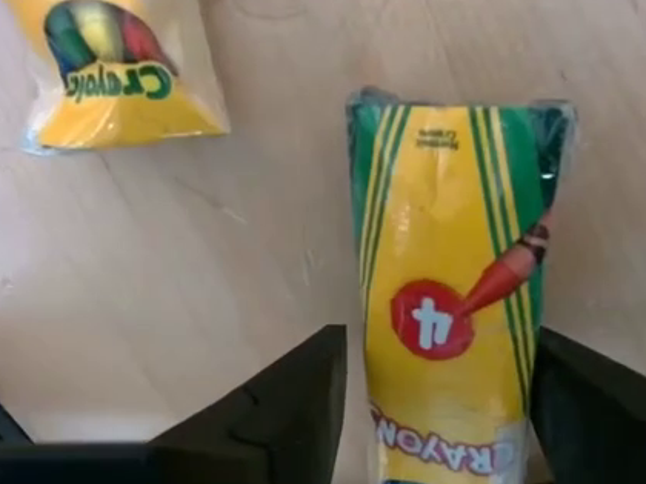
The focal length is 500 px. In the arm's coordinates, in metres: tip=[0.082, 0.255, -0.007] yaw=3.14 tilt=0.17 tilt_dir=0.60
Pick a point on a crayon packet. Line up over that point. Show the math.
Crayon packet: pixel (451, 304)
Spot straight below the gripper: (428, 345)
Error right in the picture ≈ 0.004 m
Error up in the picture ≈ 0.023 m
Picture right, in the arm's axes = (cos(yaw), sin(yaw)) = (cos(3.14), sin(3.14)) = (-1.000, 0.002)
Picture up, in the arm's axes = (-sin(yaw), cos(yaw)) = (-0.002, -1.000)
Move = error right × picture right + error up × picture up = 0.004 × (-1.000, 0.002) + 0.023 × (-0.002, -1.000) = (-0.004, -0.023) m
Target = tip + move = (0.082, 0.255) + (-0.004, -0.023) = (0.078, 0.232) m
Length of the move = √((-0.004)² + (-0.023)²) = 0.023 m
Lined up already (within 0.02 m)? 0.023 ≥ 0.02, so no
